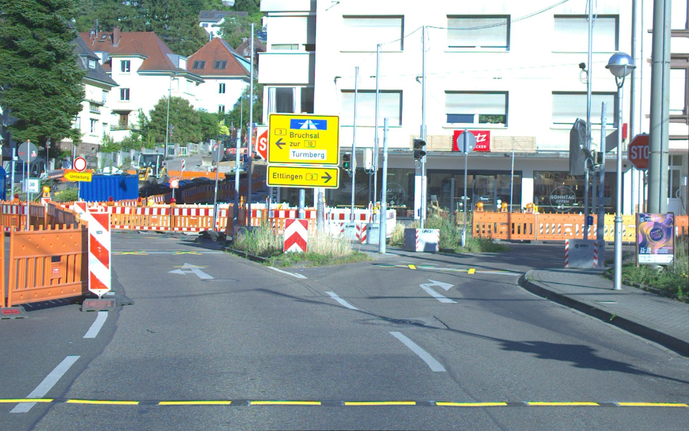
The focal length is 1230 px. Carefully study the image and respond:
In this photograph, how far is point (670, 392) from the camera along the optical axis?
9.89 metres

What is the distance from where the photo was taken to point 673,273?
842 inches

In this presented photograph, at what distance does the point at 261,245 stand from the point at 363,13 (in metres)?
21.6

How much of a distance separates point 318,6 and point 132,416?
43.1 m

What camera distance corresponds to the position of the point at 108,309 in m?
16.1

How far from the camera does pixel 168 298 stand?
18.3 metres

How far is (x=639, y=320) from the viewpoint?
14.9 metres

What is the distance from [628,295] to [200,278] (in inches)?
303

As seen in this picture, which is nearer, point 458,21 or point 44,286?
point 44,286

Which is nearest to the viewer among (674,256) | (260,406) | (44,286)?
(260,406)

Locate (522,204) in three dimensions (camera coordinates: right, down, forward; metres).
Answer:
(6.80, -0.26, 46.38)

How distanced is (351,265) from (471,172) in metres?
22.8

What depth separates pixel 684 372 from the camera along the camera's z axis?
36.7ft

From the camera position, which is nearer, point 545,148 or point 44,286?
point 44,286

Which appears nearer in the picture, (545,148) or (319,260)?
(319,260)

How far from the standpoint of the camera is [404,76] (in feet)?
161

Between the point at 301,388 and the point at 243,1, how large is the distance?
35.1 metres

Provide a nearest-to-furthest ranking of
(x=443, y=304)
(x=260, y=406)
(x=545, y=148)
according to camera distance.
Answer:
(x=260, y=406) → (x=443, y=304) → (x=545, y=148)

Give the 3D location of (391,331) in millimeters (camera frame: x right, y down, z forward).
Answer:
(559, 1358, 13958)

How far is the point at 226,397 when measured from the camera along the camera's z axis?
30.7 feet

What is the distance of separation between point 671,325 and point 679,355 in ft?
5.78

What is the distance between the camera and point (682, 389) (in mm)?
10139

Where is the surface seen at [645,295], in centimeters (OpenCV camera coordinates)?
(456, 126, 1853)
